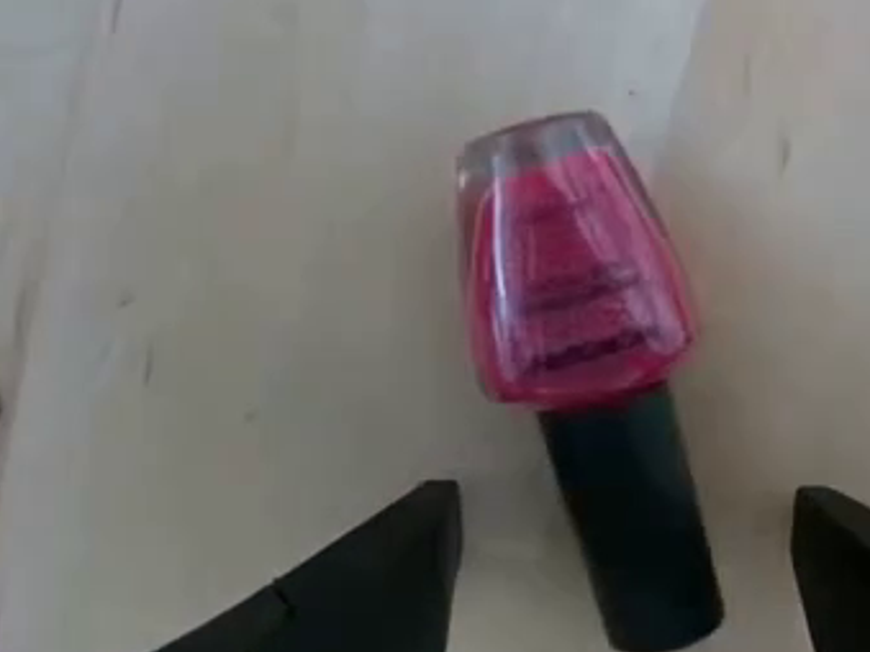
How far is it from the fingertips to the black cap seen at (642, 527)?
12 millimeters
Could you work out the full three-part move from my fingertips to the pink nail polish bottle seen at (578, 293)?
(A) left by 8 millimeters, up by 33 millimeters, back by 10 millimeters
(B) left by 8 millimeters, down by 33 millimeters, back by 10 millimeters
A
